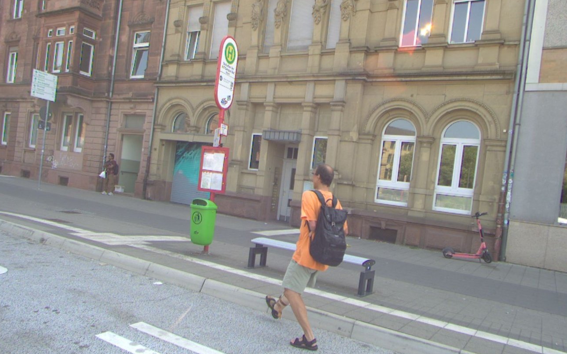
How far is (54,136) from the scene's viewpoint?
859 inches

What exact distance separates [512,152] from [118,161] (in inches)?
624

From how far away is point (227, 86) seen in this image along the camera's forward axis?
7392mm

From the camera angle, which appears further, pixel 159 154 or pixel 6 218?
pixel 159 154

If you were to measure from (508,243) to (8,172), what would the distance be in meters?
25.0

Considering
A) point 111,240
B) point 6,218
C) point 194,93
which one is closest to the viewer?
point 111,240

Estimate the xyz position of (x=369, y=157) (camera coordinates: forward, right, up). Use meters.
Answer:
(13.47, 2.65, 0.55)

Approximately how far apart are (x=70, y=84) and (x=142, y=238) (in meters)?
14.1

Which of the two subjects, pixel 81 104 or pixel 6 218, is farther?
pixel 81 104

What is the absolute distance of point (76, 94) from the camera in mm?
19517

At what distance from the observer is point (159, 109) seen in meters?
18.3

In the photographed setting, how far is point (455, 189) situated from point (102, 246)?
9.72 m

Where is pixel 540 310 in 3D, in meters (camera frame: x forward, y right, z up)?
(6.33, 3.79, -1.89)

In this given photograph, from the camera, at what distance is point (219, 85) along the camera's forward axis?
7149 millimetres

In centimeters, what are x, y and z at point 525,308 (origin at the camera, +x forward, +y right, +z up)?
(636, 359, -188)

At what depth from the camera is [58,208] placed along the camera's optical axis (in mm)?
12567

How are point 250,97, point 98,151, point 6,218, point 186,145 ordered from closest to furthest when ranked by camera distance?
point 6,218, point 250,97, point 186,145, point 98,151

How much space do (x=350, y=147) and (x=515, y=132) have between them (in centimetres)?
449

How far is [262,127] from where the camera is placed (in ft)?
51.4

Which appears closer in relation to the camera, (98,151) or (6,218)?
(6,218)

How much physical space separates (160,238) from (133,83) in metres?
12.6

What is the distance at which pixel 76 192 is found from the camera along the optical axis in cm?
1834

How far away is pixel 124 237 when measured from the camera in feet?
26.0
